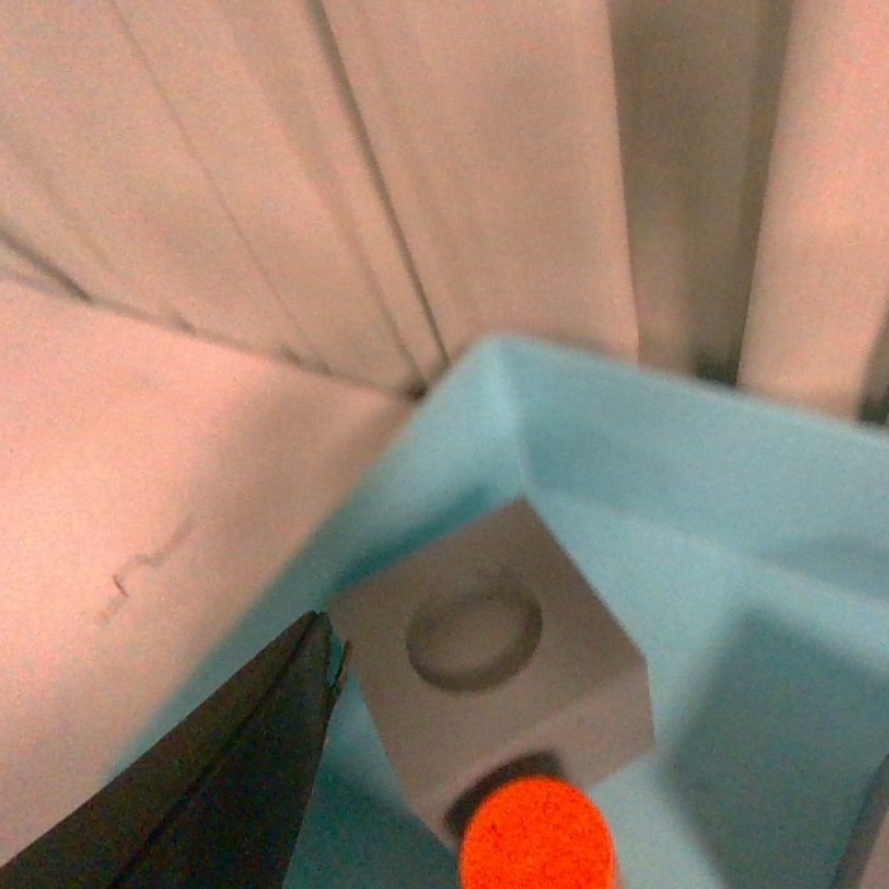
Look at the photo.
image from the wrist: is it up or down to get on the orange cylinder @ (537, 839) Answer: Down
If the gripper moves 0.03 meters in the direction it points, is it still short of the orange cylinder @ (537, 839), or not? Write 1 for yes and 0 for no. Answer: 1
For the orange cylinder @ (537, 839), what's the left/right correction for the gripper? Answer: 0.009 meters left
